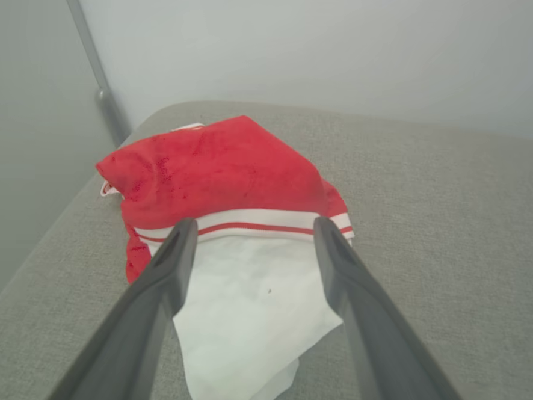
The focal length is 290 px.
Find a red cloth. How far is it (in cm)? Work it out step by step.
Pixel: (219, 167)
Edges: (122, 214), (313, 165)
Span in pixels = √((313 - 122)² + (214 - 165)²) = 197 px
Physical span ≈ 12.1 cm
Distance from the camera = focal length × physical span / span in pixels = 290 × 12.1 / 197 = 17.8 cm
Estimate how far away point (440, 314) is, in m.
0.206
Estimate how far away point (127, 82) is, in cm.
65.7
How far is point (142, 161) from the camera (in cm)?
17.6
